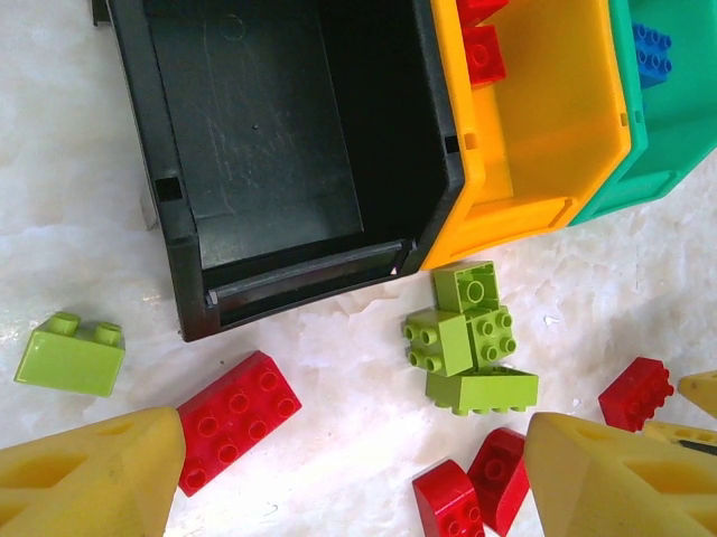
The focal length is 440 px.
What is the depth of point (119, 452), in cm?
7.1
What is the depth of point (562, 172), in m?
0.270
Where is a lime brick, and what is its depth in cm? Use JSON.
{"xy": [70, 357], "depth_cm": 16.1}
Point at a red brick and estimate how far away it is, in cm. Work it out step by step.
Location: (235, 421)
Endpoints: (201, 392), (247, 450)
Span in pixels = √((247 − 201)² + (450 − 392)²) = 74 px
Physical span ≈ 3.4 cm
Distance from the camera = focal length × physical span / span in pixels = 440 × 3.4 / 74 = 20.2 cm
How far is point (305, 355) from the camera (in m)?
0.238
